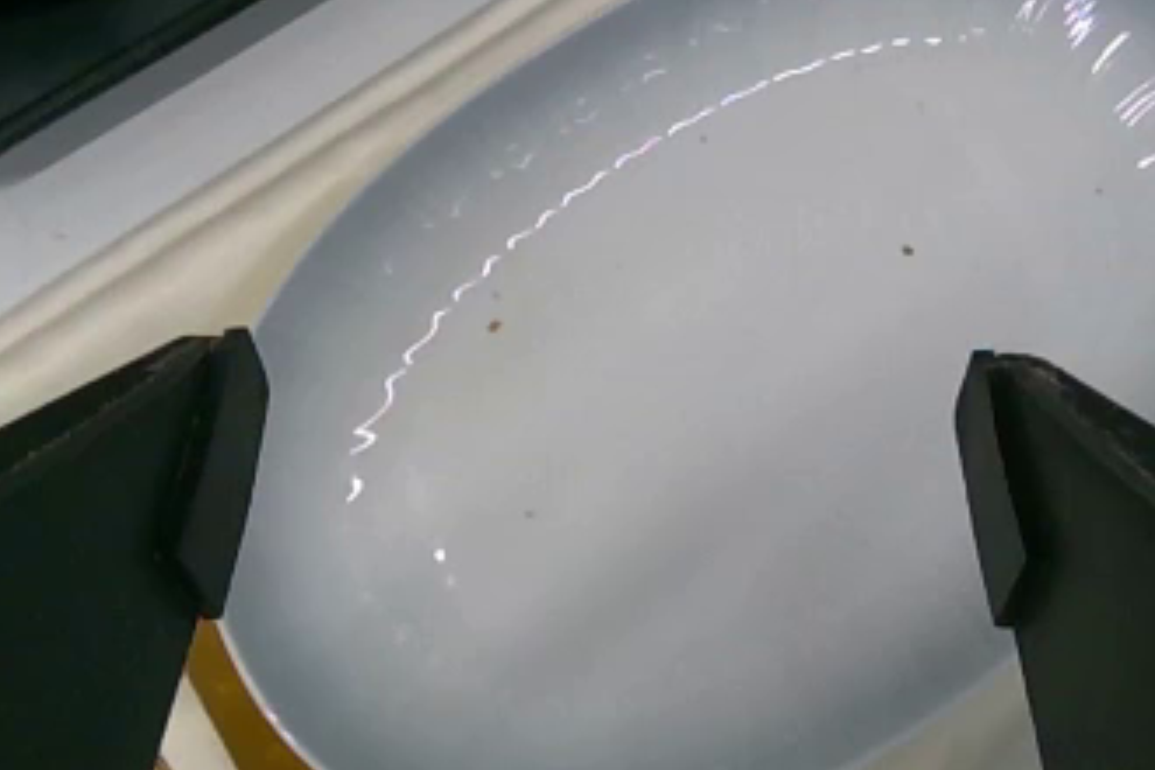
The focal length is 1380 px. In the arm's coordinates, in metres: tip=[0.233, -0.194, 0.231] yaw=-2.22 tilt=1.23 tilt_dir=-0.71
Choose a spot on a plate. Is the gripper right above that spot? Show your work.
Plate: at (607, 565)
Where the gripper would land: (496, 570)
Gap right in the picture ≈ 0.029 m
Gap up in the picture ≈ 0.002 m
Picture right, in the arm's axes = (cos(yaw), sin(yaw)) = (cos(-2.22), sin(-2.22)) = (-0.605, -0.797)
Picture up, in the arm's axes = (-sin(yaw), cos(yaw)) = (0.797, -0.605)
Move = gap right × picture right + gap up × picture up = 0.029 × (-0.605, -0.797) + 0.002 × (0.797, -0.605) = (-0.016, -0.024) m
New position = tip + move = (0.233, -0.194) + (-0.016, -0.024) = (0.217, -0.218) m
Length of the move = √((-0.016)² + (-0.024)²) = 0.029 m
Lined up (within 0.02 m)? 0.029 ≥ 0.02, so no
